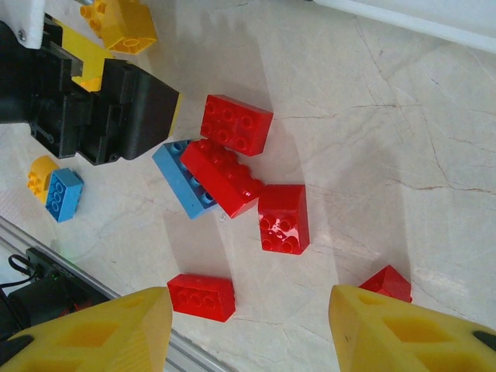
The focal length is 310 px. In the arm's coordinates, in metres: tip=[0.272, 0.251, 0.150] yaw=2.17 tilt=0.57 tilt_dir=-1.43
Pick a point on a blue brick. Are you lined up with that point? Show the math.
Blue brick: pixel (197, 201)
Where the gripper would land: (347, 198)
Gap right in the image: about -0.109 m
Gap up in the image: about -0.008 m
Image right, in the arm's axes = (cos(yaw), sin(yaw)) = (cos(2.17), sin(2.17)) = (-0.564, 0.826)
Image up, in the arm's axes = (-sin(yaw), cos(yaw)) = (-0.826, -0.564)
Move = gap right * image right + gap up * image up = -0.109 * (-0.564, 0.826) + (-0.008) * (-0.826, -0.564) = (0.068, -0.086) m
New position = tip + move = (0.272, 0.251) + (0.068, -0.086) = (0.340, 0.165) m
Length of the move = sqrt(0.068^2 + (-0.086)^2) = 0.110 m
Lined up (within 0.02 m)? 0.110 >= 0.02, so no
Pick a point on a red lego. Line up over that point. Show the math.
Red lego: pixel (238, 125)
Where the gripper would land: (347, 198)
Gap right in the image: about -0.074 m
Gap up in the image: about 0.049 m
Image right, in the arm's axes = (cos(yaw), sin(yaw)) = (cos(2.17), sin(2.17)) = (-0.564, 0.826)
Image up, in the arm's axes = (-sin(yaw), cos(yaw)) = (-0.826, -0.564)
Move = gap right * image right + gap up * image up = -0.074 * (-0.564, 0.826) + 0.049 * (-0.826, -0.564) = (0.001, -0.089) m
New position = tip + move = (0.272, 0.251) + (0.001, -0.089) = (0.273, 0.162) m
Length of the move = sqrt(0.001^2 + (-0.089)^2) = 0.089 m
Lined up before the move (within 0.02 m)? 0.089 >= 0.02, so no
